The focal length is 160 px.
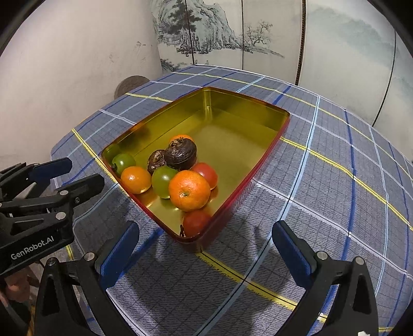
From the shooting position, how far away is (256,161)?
0.214m

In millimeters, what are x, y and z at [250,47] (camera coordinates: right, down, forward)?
(304, -850, 768)

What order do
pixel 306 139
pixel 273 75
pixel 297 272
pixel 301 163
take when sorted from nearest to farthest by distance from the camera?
1. pixel 297 272
2. pixel 301 163
3. pixel 306 139
4. pixel 273 75

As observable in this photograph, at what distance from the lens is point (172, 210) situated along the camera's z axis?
0.584ft

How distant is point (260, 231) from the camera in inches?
6.10

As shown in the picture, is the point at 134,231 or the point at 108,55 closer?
the point at 134,231

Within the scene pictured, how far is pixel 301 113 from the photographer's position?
296 mm

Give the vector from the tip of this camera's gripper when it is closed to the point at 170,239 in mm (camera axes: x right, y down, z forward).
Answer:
(-38, 31, 28)

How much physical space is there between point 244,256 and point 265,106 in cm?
22.4

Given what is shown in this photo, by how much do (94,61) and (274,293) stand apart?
178.6 cm

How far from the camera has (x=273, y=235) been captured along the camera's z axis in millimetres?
100

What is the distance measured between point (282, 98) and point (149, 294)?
0.464 meters

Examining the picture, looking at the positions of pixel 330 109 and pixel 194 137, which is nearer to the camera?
pixel 194 137

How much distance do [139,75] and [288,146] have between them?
1725mm

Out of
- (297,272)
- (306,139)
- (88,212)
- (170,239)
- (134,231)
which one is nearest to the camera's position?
(297,272)

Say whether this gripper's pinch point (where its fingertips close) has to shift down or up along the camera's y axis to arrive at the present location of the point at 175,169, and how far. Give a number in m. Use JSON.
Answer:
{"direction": "up", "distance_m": 0.044}

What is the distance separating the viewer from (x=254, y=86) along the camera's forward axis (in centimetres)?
39.5

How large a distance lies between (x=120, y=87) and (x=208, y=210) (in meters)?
1.611

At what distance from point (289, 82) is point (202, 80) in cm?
57.8

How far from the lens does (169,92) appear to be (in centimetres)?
39.8

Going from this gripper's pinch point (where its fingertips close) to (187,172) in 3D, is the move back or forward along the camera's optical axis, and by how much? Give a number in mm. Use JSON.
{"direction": "forward", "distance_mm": 21}

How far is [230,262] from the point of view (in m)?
0.138

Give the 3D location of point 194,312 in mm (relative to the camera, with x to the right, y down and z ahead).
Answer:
(-10, 127, 108)

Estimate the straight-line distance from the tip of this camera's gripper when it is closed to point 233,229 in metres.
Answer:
0.047

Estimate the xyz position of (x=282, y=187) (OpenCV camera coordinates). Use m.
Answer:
(0.100, 0.015, 0.185)

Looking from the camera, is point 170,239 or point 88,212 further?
point 88,212

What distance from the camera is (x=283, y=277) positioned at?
120mm
